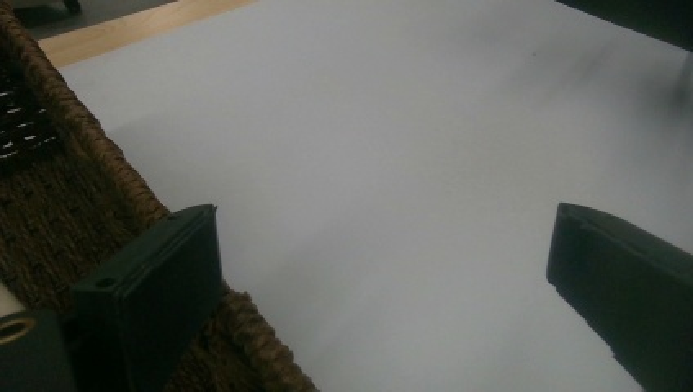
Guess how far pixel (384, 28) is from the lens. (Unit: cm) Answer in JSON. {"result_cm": 41.6}
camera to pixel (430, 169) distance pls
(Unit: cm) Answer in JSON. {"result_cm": 28.3}
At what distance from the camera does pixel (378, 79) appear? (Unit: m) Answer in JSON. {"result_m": 0.352}
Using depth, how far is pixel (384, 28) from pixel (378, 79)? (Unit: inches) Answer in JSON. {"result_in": 4.1}
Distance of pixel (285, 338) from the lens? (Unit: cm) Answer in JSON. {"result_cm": 19.3}
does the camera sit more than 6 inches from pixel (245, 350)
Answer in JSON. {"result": false}
